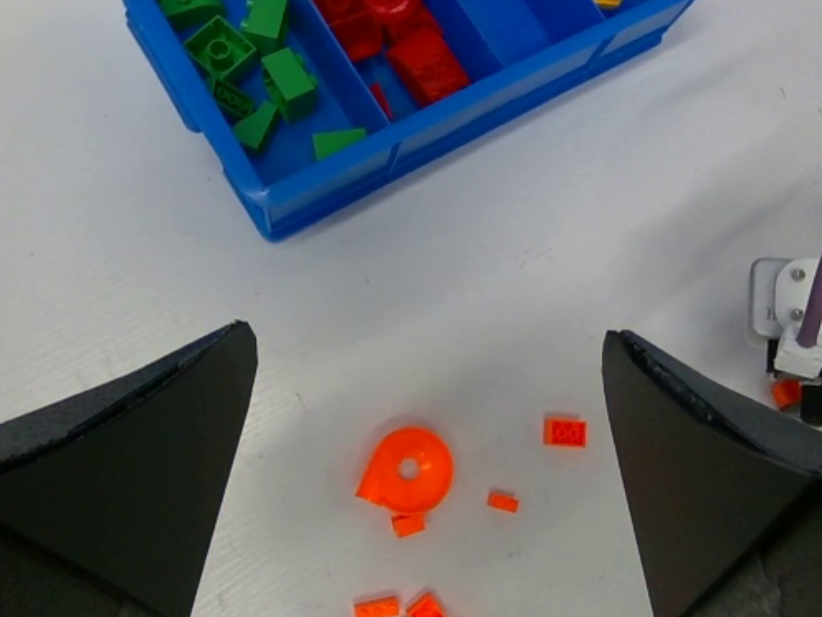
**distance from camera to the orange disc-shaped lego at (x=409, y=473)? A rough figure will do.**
37 centimeters.

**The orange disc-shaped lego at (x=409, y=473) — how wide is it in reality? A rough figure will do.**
5 centimeters.

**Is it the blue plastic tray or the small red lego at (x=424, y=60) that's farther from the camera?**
The blue plastic tray.

